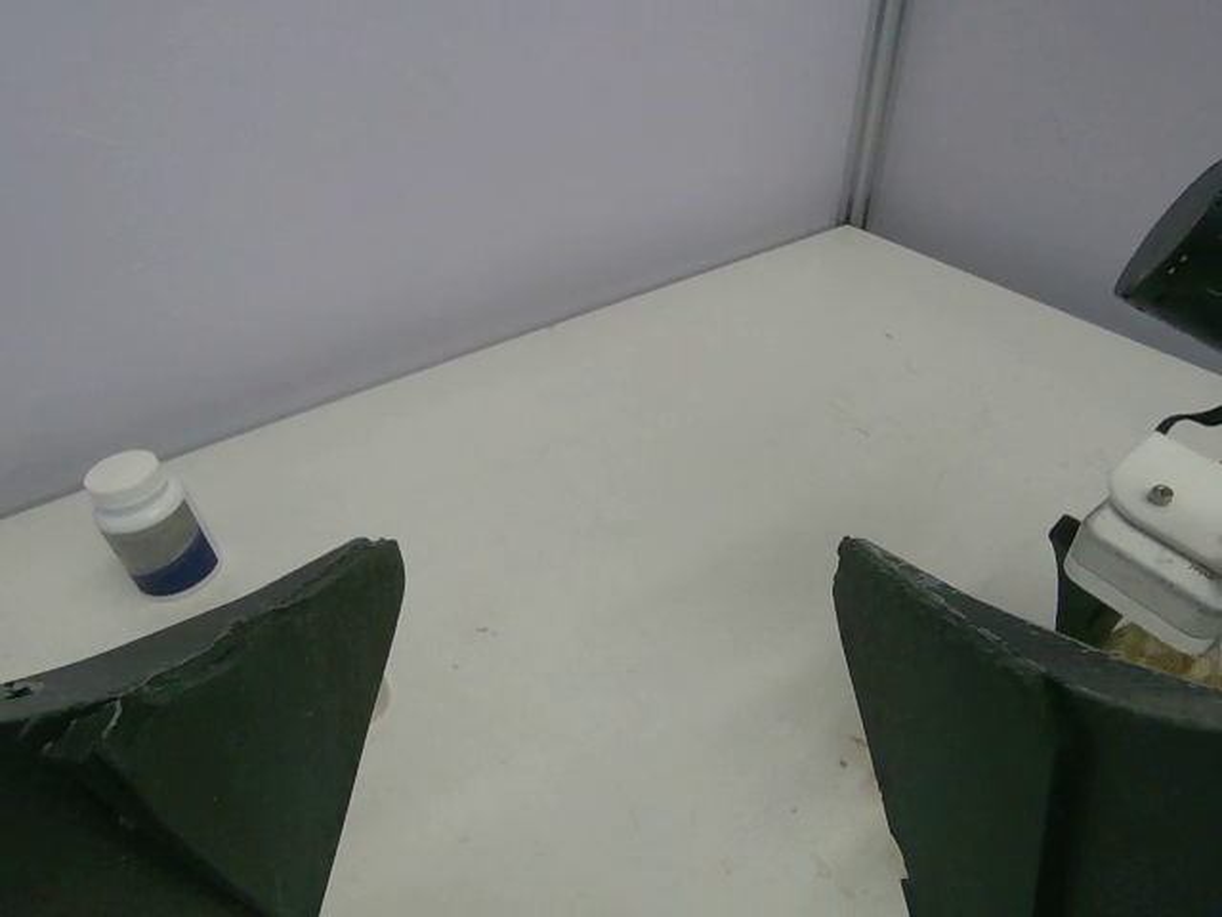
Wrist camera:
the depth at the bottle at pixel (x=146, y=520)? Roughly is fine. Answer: 42cm.
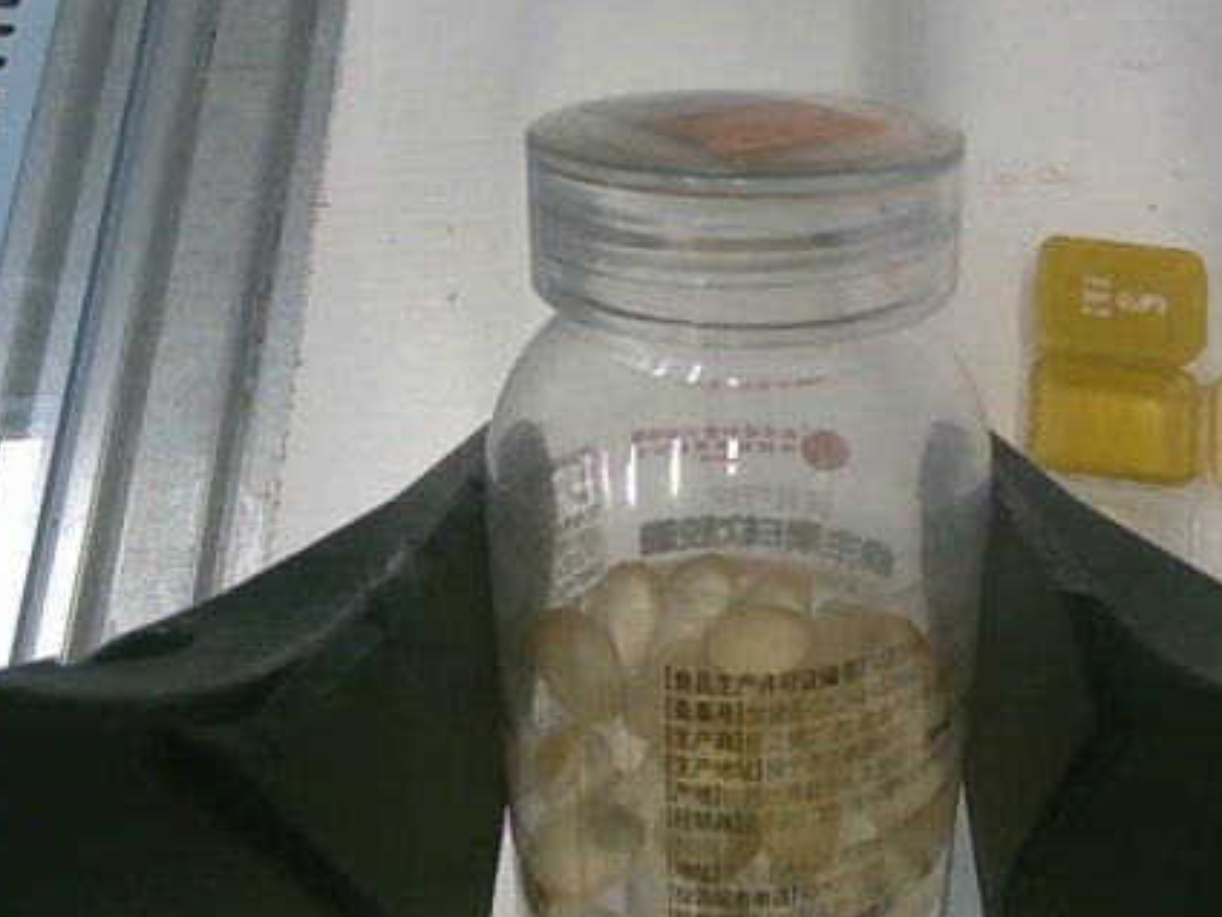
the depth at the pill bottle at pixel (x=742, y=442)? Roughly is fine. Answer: 9cm.
